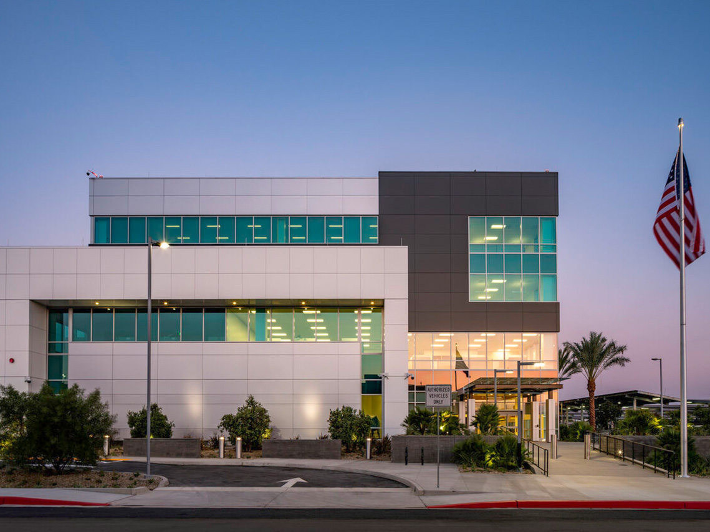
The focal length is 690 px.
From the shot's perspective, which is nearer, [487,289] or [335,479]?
[335,479]

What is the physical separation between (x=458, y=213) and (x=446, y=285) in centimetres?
473

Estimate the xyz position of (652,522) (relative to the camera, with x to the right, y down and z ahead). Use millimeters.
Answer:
(7097, 6110, 16555)

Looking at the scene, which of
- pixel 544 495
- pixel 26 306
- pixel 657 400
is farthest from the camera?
pixel 657 400

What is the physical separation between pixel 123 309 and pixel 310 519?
2674 cm

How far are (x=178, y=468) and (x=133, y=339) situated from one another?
12.6 meters

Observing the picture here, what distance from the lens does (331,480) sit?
25.2m

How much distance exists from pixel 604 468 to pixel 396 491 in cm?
1054

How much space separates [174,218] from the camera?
44.0 m

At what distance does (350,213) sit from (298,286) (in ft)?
25.4

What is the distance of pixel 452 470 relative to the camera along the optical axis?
26154 mm

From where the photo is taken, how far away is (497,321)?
1733 inches

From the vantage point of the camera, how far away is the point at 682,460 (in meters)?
24.9

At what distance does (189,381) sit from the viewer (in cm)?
3924

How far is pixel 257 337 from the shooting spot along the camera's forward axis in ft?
131

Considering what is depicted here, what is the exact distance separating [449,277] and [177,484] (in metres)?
25.0

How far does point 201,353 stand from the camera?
39.5m

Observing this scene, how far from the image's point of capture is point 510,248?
44609 mm

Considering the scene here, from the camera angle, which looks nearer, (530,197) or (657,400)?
(530,197)

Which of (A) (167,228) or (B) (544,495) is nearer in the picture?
(B) (544,495)

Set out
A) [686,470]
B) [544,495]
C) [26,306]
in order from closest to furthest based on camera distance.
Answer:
[544,495], [686,470], [26,306]

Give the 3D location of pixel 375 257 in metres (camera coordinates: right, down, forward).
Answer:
(1.16, -0.47, 39.07)

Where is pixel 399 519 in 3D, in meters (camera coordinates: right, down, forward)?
(1.08, 6.13, 16.71)
